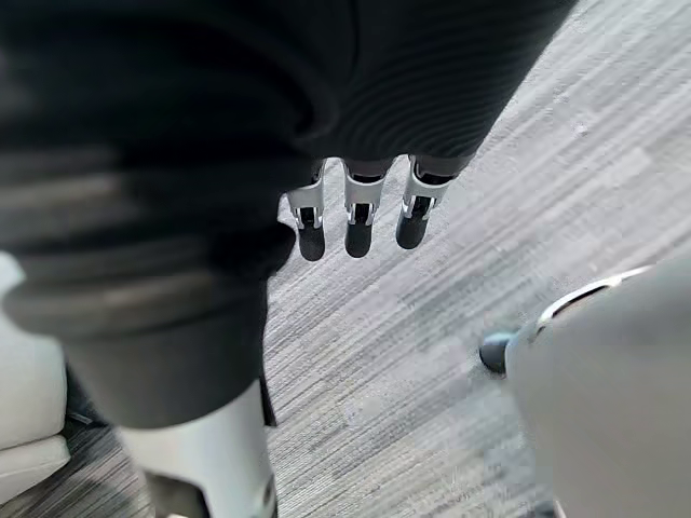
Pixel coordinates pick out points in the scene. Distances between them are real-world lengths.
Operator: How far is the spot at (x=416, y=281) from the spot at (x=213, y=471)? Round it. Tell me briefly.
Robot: My estimate is 54 cm.
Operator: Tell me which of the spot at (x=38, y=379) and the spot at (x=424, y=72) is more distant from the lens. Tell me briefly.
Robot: The spot at (x=38, y=379) is the more distant one.
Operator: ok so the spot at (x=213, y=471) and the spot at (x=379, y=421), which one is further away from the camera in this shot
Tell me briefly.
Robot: The spot at (x=379, y=421) is farther.
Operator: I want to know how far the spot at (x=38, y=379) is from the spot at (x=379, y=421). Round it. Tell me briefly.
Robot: Approximately 63 cm.
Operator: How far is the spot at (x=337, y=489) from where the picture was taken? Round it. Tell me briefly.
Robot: Estimated at 58 cm.
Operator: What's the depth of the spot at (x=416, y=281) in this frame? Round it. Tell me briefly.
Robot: About 58 cm from the camera.
